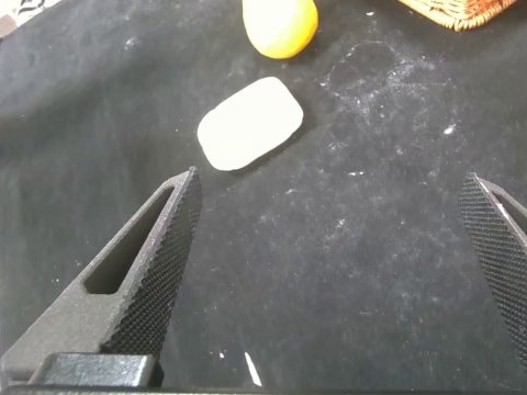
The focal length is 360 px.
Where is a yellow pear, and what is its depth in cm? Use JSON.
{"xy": [280, 21], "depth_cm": 31.5}
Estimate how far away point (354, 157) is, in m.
0.270
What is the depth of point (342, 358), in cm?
20.7
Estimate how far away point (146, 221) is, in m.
0.103
